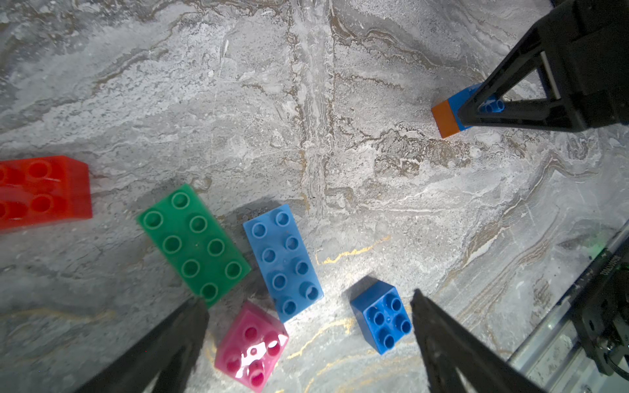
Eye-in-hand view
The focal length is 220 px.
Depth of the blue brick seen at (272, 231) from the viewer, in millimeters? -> 144mm
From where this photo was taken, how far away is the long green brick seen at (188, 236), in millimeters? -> 127mm
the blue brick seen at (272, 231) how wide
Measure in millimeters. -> 31mm
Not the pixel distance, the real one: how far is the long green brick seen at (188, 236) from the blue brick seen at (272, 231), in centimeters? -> 4.8cm
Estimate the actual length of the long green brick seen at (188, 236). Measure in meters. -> 0.062m
